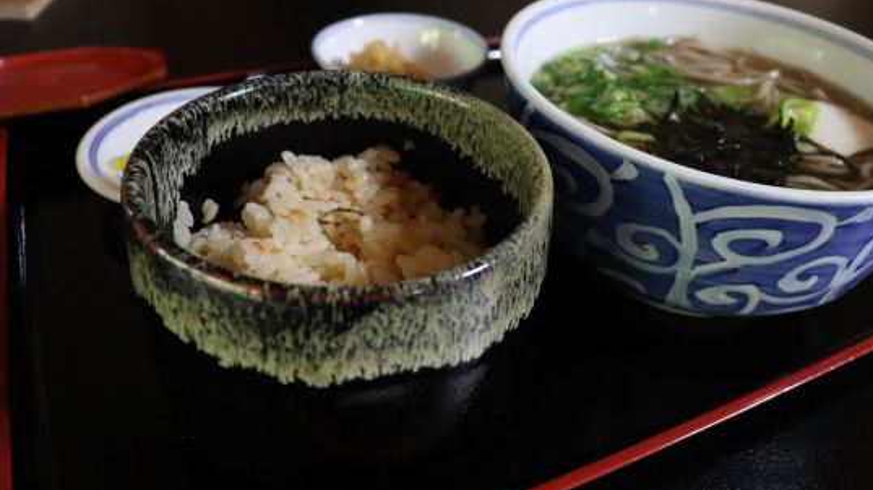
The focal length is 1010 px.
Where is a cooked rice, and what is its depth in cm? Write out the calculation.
Position in the image: (336, 224)
Edge pixels: (174, 224), (482, 224)
Span in the image = 482 - 174 = 308 px
True span ≈ 9.6 cm
Distance from the camera = focal length · true span / span in the image = 1010 · 9.6 / 308 = 31.5 cm
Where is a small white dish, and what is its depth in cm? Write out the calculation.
Position in the image: (409, 39)
Edge pixels: (315, 36), (485, 49)
Span in the image = √((485 - 315)² + (49 - 36)²) = 170 px
True span ≈ 8.2 cm
Distance from the camera = focal length · true span / span in the image = 1010 · 8.2 / 170 = 48.7 cm
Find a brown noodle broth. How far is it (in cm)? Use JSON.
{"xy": [776, 90], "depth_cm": 40.0}
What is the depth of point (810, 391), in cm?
31.9
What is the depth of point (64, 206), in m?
0.38
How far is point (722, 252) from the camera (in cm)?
30.2
